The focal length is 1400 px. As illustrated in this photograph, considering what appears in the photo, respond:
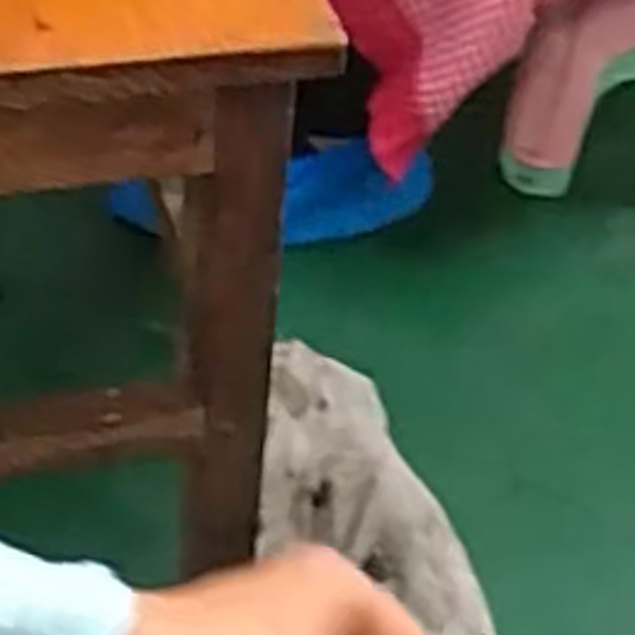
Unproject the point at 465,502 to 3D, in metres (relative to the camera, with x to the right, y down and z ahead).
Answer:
(0.102, 0.128, 0.983)

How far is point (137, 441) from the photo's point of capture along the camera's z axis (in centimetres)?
63.5

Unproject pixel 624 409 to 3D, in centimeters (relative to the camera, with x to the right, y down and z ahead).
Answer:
(21.7, 6.6, 101.7)

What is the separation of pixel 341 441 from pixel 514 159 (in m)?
0.354

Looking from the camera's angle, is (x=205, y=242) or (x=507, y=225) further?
(x=507, y=225)

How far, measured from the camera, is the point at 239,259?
56.0 centimetres

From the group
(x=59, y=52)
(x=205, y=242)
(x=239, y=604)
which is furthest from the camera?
(x=205, y=242)

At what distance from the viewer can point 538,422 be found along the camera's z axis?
1014 mm

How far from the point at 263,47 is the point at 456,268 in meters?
0.637

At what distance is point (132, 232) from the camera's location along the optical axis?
1.090 meters

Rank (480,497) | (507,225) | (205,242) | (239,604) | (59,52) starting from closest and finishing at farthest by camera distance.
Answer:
1. (239,604)
2. (59,52)
3. (205,242)
4. (480,497)
5. (507,225)

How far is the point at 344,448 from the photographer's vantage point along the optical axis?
941mm

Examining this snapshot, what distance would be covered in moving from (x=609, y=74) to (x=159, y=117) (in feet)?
2.228

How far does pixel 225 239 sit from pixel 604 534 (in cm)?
50.2

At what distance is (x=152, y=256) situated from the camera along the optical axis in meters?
1.083

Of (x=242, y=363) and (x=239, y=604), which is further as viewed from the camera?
(x=242, y=363)

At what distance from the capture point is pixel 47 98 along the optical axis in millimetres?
474

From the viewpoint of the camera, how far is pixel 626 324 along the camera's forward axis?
1080 millimetres

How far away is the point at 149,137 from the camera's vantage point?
513mm

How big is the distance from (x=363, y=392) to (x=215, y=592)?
0.568m

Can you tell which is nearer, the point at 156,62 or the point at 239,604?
the point at 239,604

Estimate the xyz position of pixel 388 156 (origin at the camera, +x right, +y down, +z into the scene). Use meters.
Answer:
(0.052, -0.120, 1.047)

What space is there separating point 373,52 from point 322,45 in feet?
1.719
